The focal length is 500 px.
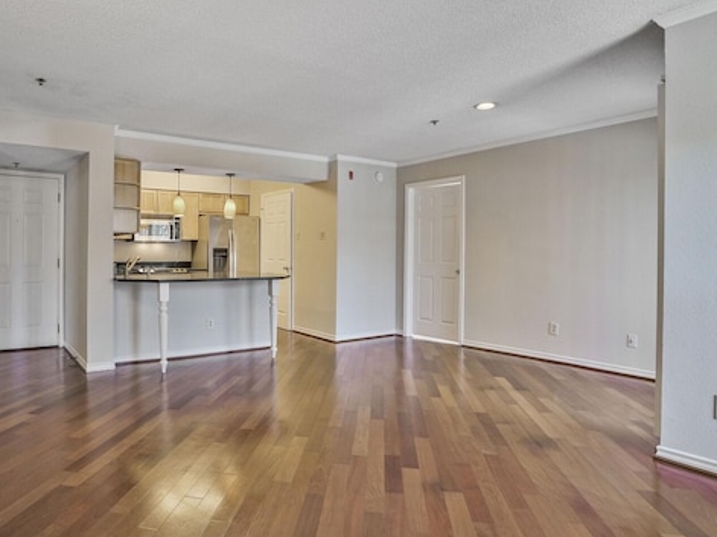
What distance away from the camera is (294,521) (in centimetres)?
209

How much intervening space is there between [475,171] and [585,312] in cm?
197

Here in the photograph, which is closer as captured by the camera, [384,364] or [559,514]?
[559,514]

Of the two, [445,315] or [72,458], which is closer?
[72,458]

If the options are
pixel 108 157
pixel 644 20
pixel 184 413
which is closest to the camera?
pixel 644 20

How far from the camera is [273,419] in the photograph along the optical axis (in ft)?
11.0

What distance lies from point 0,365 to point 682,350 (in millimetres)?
5531

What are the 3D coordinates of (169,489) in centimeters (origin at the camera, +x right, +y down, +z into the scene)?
(-88, 103, 233)

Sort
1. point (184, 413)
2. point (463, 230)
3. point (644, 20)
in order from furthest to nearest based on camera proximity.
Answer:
point (463, 230)
point (184, 413)
point (644, 20)

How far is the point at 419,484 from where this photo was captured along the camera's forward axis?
7.98 feet

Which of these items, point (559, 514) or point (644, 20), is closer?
point (559, 514)

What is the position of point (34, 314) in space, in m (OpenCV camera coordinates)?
(-3.68, 0.52, 5.59)

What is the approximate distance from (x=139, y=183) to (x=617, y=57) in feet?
13.7

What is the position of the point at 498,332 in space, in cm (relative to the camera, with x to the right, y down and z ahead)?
(156, 71, 564)

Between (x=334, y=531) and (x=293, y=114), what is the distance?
3.34 m

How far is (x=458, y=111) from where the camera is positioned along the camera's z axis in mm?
4304

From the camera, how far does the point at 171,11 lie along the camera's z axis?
7.98 feet

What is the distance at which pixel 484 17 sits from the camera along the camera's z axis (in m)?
2.55

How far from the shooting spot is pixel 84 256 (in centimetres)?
462

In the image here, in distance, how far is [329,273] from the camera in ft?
20.7

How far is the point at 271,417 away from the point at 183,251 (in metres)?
4.97

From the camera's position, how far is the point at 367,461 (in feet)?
8.81

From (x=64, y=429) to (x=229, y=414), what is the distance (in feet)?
3.27
